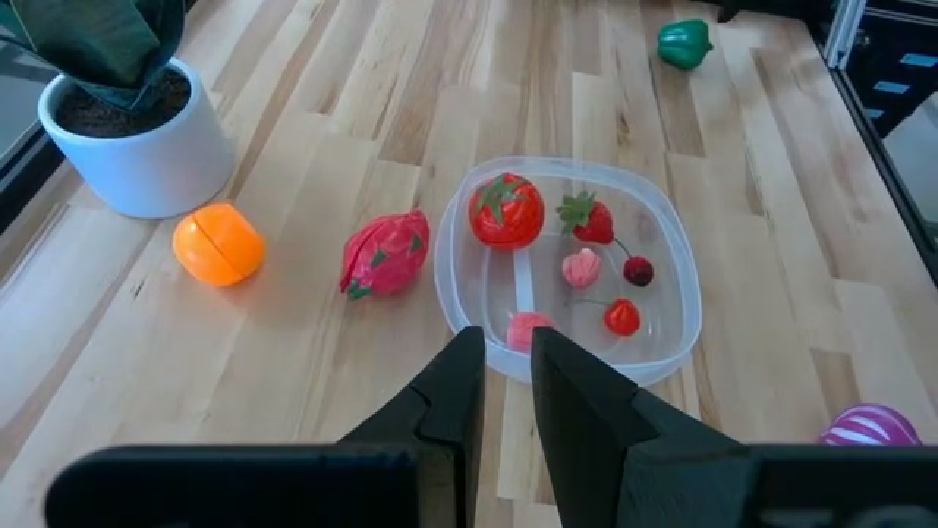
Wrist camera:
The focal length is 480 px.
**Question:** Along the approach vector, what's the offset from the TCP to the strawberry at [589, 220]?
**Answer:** 25.9 centimeters.

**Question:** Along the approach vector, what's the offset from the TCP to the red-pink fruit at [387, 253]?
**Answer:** 20.0 centimeters.

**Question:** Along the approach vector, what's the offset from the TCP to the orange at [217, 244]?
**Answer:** 19.0 centimeters.

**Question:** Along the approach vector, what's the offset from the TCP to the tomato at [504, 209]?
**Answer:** 22.7 centimeters.

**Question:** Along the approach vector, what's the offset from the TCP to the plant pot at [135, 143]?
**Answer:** 21.7 centimeters.

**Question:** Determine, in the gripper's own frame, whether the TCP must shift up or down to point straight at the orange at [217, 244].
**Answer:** Down.

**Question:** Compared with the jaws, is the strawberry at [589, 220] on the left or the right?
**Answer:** Right.

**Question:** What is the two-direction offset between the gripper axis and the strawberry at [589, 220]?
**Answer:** 7.9 centimeters right and 3.4 centimeters down.

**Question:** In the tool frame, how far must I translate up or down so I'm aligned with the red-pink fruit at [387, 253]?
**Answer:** 4.1 centimeters down.

